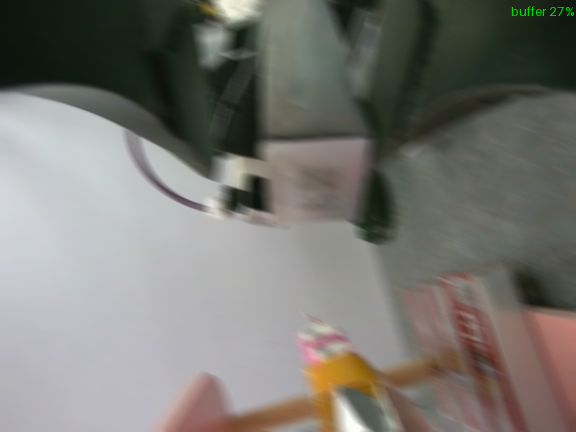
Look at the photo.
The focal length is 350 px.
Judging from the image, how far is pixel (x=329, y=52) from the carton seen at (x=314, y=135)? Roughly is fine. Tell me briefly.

Close to 0.05 m.

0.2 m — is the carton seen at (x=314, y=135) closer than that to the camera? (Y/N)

Y.

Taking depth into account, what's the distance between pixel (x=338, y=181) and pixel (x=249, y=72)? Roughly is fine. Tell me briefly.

Just about 0.17 m.

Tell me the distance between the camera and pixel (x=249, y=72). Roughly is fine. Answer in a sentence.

It's roughly 0.26 m from the lens.

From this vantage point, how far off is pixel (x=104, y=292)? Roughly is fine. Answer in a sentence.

It's roughly 0.82 m from the lens.

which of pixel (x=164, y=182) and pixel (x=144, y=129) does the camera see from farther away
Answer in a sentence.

The farther one is pixel (x=164, y=182).

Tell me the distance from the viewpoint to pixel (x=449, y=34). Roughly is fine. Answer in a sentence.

The camera is 0.06 m from pixel (x=449, y=34).

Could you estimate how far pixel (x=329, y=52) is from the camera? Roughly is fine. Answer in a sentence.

I'd say 0.14 m.

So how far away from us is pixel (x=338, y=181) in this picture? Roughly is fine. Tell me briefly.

Roughly 0.13 m from the viewpoint.

